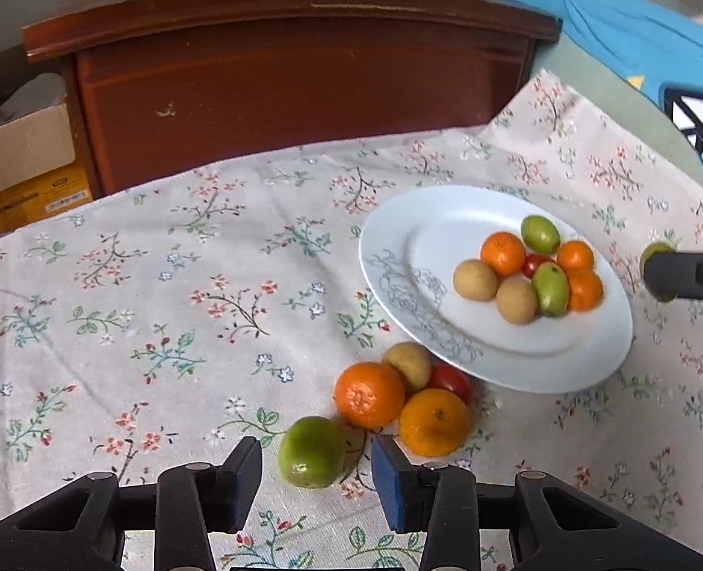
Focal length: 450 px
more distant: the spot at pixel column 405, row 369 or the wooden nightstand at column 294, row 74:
the wooden nightstand at column 294, row 74
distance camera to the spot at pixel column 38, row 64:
519 millimeters
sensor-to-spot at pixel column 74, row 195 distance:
446 millimeters
